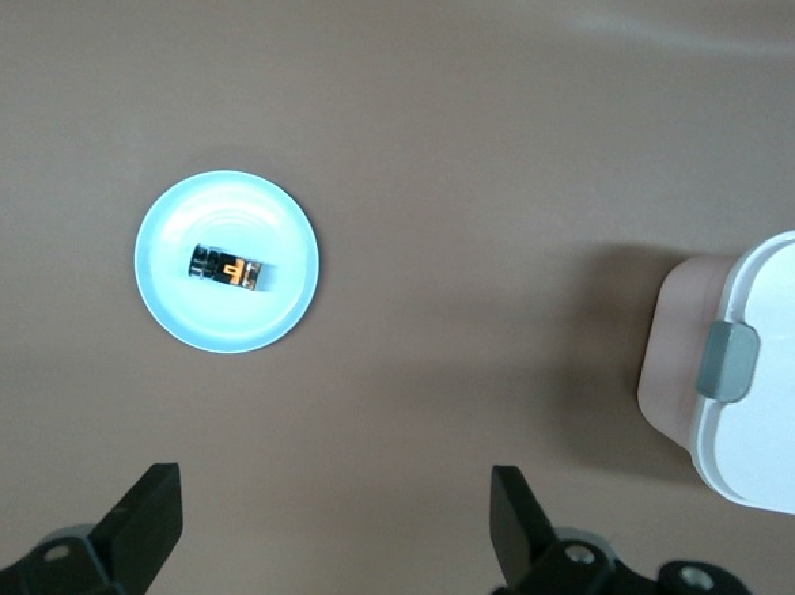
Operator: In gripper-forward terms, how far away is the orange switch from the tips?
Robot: 36.1 cm
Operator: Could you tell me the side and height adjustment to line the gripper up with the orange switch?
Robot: Left 12.6 cm; up 5.7 cm
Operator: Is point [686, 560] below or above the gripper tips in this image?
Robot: Below
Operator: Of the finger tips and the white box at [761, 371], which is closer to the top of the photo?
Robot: The white box at [761, 371]
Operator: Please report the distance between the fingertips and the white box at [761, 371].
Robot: 42.2 cm
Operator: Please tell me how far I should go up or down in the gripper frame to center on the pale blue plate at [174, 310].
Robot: Up 1.3 cm
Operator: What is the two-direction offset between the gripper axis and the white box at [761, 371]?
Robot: Right 33.0 cm; down 2.3 cm
